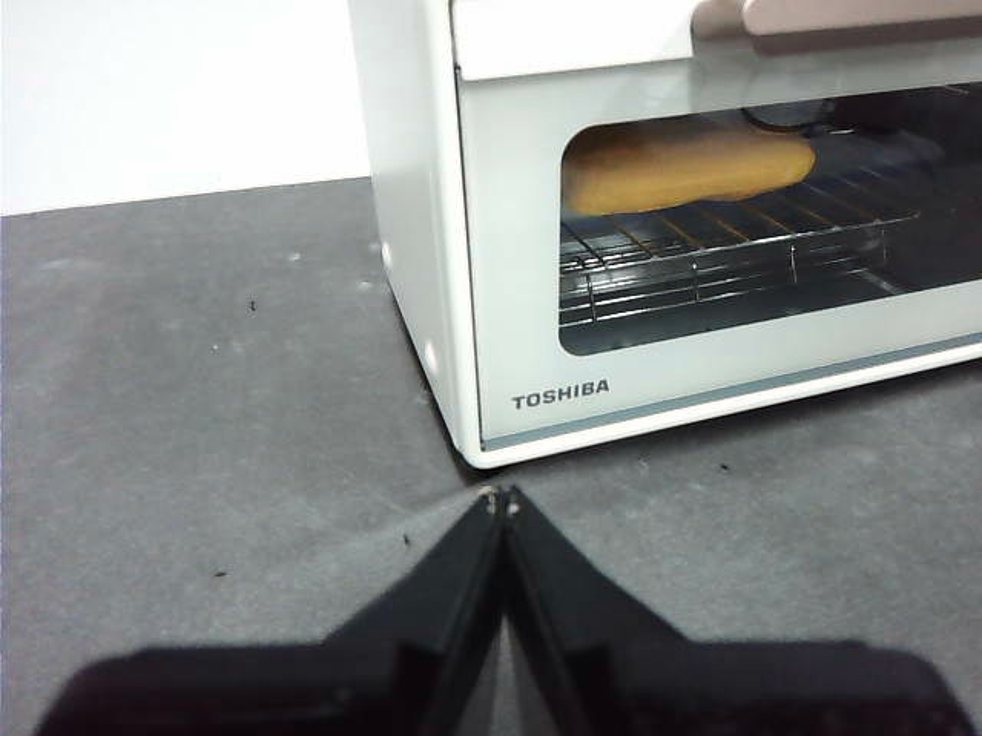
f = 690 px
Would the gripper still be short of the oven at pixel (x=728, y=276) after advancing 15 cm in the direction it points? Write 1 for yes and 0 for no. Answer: 1
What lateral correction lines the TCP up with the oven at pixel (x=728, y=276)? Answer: Roughly 12.5 cm to the right for the oven at pixel (x=728, y=276).
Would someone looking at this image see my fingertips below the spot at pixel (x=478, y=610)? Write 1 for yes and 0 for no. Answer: 0.
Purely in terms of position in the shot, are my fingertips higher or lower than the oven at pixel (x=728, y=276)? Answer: In the shot, the fingertips appear lower than the oven at pixel (x=728, y=276).
